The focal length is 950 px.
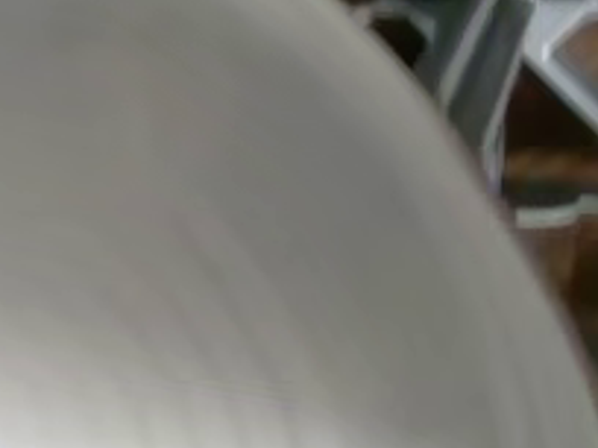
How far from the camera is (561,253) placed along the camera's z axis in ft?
0.638

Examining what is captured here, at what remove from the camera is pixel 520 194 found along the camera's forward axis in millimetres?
188

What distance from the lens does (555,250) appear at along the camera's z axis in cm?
19.4

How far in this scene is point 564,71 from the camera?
17.0 cm

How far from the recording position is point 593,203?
18.1cm

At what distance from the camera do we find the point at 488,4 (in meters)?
0.166

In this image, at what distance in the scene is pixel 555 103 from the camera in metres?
0.179
